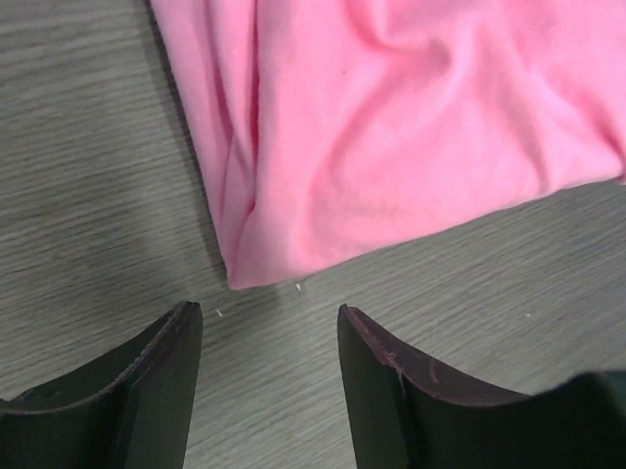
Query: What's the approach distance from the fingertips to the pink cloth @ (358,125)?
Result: Approx. 45 mm.
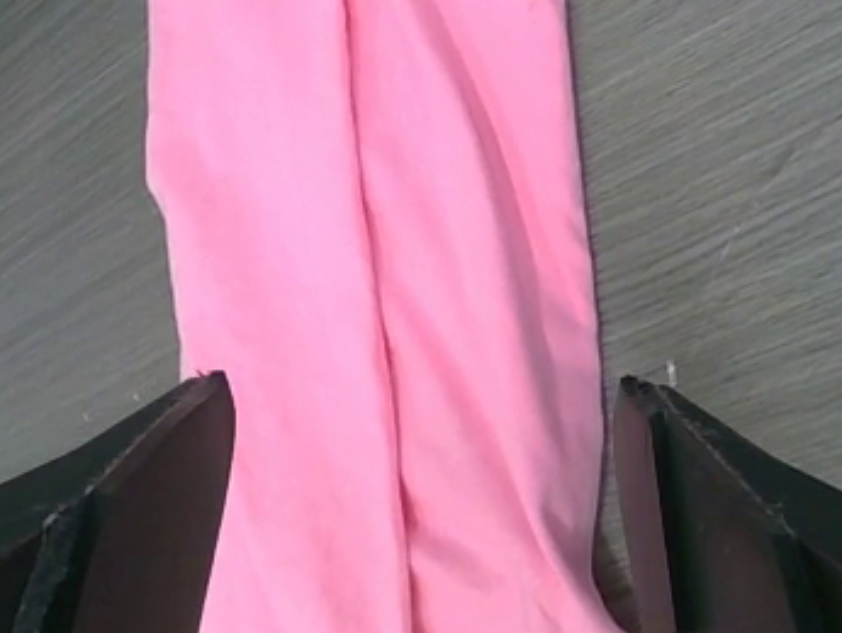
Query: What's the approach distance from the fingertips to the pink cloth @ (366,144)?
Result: Approx. 204 mm.
